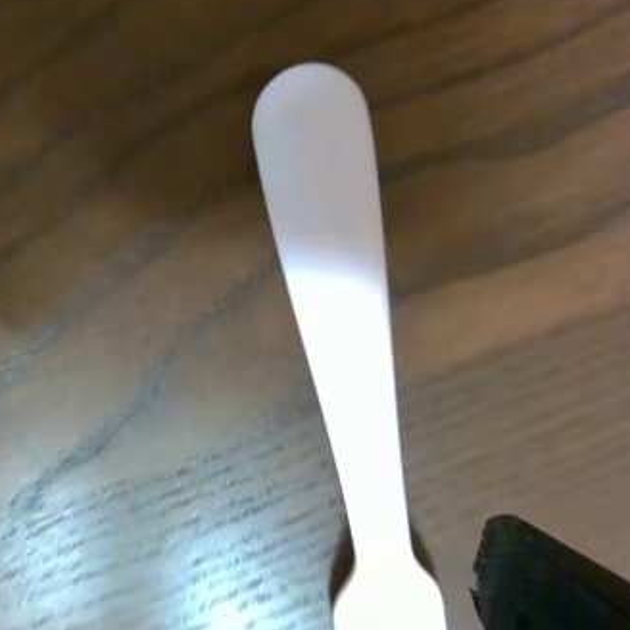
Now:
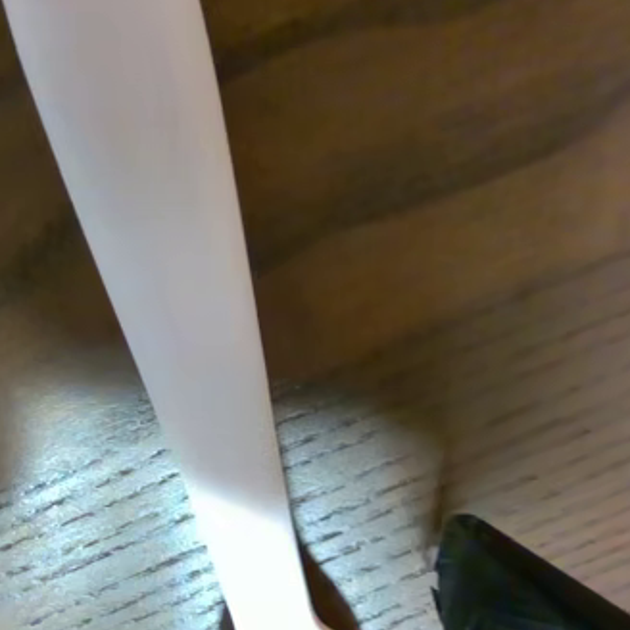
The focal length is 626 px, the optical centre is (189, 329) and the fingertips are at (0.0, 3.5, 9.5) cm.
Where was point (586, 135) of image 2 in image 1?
[598, 232]
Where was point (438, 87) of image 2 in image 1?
[508, 198]
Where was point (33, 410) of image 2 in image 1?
[221, 399]
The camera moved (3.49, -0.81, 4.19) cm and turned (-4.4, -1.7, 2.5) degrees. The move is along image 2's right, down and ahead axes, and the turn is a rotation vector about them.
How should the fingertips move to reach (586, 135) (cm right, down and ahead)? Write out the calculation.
Same point in image 1: (598, 232)
Lens distortion: small
Corrected for the turn = (598, 232) rotated by (4.4, 1.7, -2.5) degrees = (626, 161)
Disparity in x = 626 - 586 = 40 px
Pixels from centre = 626 - 189 = 437 px
Depth = (focal length × move right - pixels from centre × move ahead) / disparity = (626 × 3.49 - 437 × 4.19) / 40 = (2184.74 - 1831.03) / 40 = 353.71 / 40 = 8.8 cm
Right of the camera = (x - centre x) × depth / focal length = (586 - 189) × 8.8 / 626 = 5.6 cm
Down from the camera = (y - centre y) × depth / focal length = (135 - 329) × 8.8 / 626 = -2.7 cm
From the fingertips = (right, down, depth) - fingertips = (5.6, -2.7, 8.8) - (0.0, 3.5, 9.5) = (5.6, -6.2, -0.7) cm
Between the fingers? no
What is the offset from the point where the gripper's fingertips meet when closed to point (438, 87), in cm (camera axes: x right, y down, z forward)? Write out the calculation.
Same point in image 1: (508, 198)
Lens distortion: small
Corrected for the turn = (508, 198) rotated by (4.4, 1.7, -2.5) degrees = (531, 130)
Disparity in x = 531 - 438 = 93 px
Pixels from centre = 531 - 189 = 342 px
Depth = (focal length × move right - pixels from centre × move ahead) / disparity = (626 × 3.49 - 342 × 4.19) / 93 = (2184.74 - 1432.98) / 93 = 751.76 / 93 = 8.1 cm
Right of the camera = (x - centre x) × depth / focal length = (438 - 189) × 8.1 / 626 = 3.2 cm
Down from the camera = (y - centre y) × depth / focal length = (87 - 329) × 8.1 / 626 = -3.1 cm
From the fingertips = (right, down, depth) - fingertips = (3.2, -3.1, 8.1) - (0.0, 3.5, 9.5) = (3.2, -6.6, -1.4) cm
Between the fingers? no
